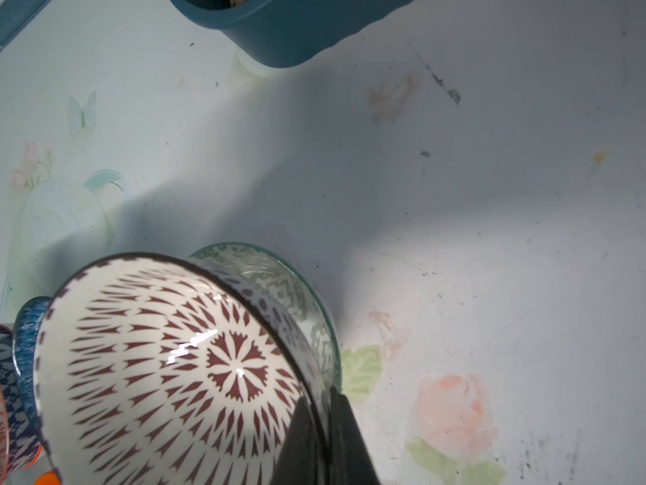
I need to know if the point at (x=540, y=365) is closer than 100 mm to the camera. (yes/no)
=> No.
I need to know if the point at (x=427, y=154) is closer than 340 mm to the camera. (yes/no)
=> Yes.
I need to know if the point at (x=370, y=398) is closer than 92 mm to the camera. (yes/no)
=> No.
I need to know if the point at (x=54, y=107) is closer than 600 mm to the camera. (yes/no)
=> Yes.
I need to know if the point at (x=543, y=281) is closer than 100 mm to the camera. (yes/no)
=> No.
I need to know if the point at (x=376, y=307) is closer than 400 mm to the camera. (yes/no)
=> Yes.
